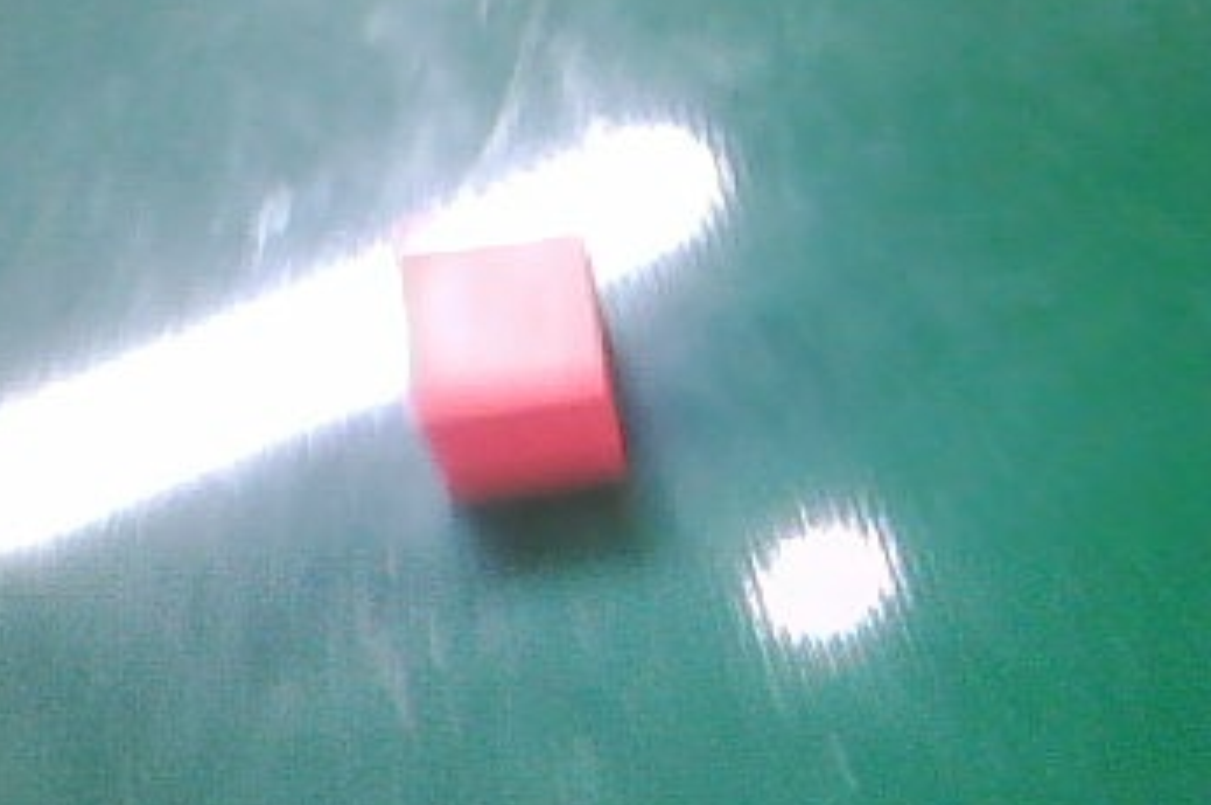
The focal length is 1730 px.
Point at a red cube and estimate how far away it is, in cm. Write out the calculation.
Location: (512, 372)
Opposite edges: (491, 246), (531, 498)
Size in pixels = sqrt((531 - 491)^2 + (498 - 246)^2) = 255 px
Actual size: about 5.1 cm
Distance = focal length * actual size / size in pixels = 1730 * 5.1 / 255 = 34.6 cm
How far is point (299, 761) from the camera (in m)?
0.325
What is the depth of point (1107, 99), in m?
0.375
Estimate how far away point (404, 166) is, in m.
0.373
